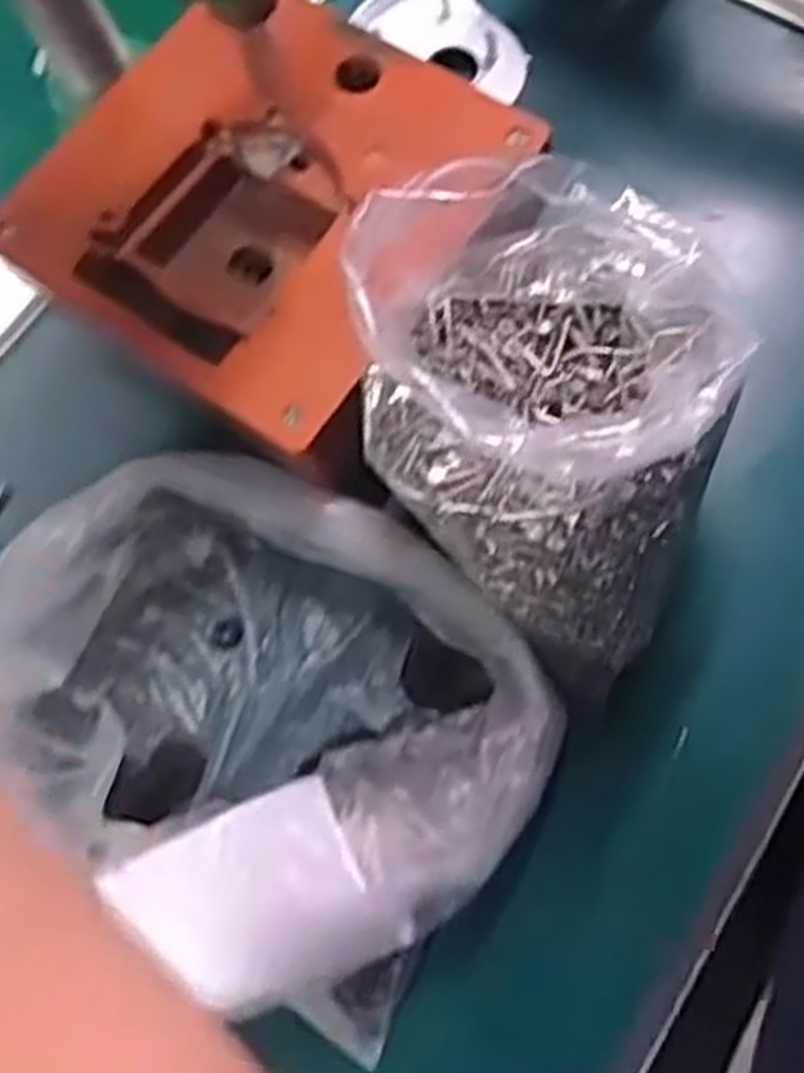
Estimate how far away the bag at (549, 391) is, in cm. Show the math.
Opposite edges: (566, 159), (566, 681)
Actual size ≈ 17.2 cm
Size in pixels = 681 − 159 = 522 px
Focal length ≈ 1100 px
Depth = focal length × actual size ÷ size in pixels = 1100 × 17.2 ÷ 522 = 36.2 cm
